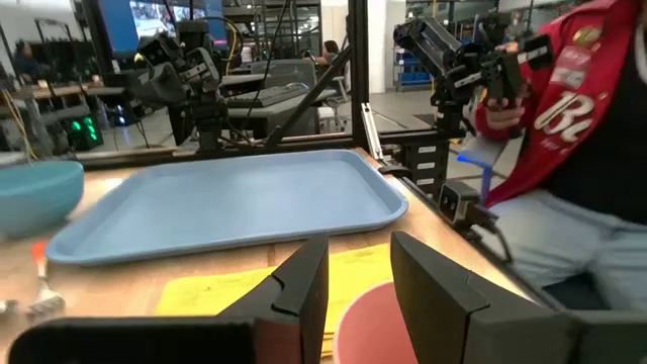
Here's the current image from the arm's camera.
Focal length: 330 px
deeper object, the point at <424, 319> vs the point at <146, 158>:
The point at <146, 158>
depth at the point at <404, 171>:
0.63 m
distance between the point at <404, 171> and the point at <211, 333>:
0.62 m
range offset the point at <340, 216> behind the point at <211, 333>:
0.42 m
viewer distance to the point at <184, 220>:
0.47 m
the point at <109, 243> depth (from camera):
0.42 m
